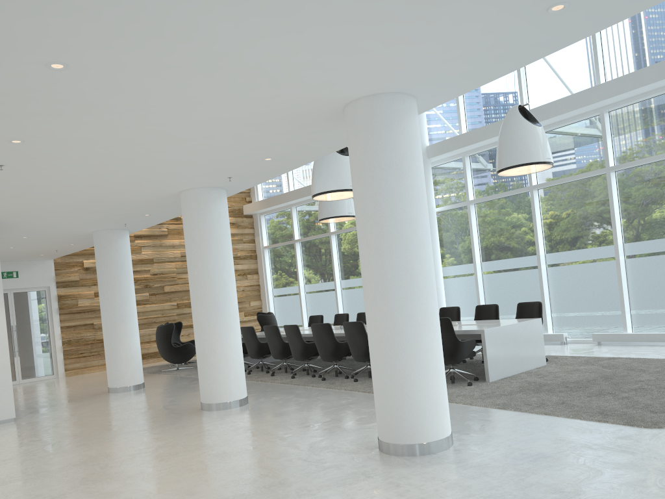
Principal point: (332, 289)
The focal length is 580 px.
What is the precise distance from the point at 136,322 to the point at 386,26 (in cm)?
888

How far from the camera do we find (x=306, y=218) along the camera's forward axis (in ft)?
57.0

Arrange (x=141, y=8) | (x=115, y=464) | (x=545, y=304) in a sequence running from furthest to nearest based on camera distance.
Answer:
1. (x=545, y=304)
2. (x=115, y=464)
3. (x=141, y=8)

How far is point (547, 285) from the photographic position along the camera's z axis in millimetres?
11691

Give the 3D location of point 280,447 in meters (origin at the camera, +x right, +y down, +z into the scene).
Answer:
(-0.50, 1.55, 5.62)

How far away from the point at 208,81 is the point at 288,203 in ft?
42.9

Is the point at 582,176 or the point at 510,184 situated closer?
the point at 582,176

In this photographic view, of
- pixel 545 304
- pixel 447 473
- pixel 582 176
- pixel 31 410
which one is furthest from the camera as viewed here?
pixel 545 304

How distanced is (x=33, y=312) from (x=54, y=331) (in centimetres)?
70

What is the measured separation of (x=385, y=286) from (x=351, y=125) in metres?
1.45

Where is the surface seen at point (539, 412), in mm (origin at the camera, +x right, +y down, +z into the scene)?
(2126, 1258, 5902)

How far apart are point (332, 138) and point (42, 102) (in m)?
2.85

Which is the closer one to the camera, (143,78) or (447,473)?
(143,78)

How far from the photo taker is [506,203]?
12318 millimetres

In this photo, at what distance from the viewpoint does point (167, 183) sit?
297 inches

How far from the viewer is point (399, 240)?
4.90m

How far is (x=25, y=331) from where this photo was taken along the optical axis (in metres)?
14.7

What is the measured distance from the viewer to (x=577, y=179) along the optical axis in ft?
35.7

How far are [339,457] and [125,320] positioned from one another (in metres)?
7.16

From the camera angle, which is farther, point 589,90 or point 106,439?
point 589,90

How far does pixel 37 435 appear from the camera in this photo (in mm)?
7563

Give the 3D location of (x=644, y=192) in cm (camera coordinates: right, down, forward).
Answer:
(546, -169, 1008)

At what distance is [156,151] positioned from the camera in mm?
5960
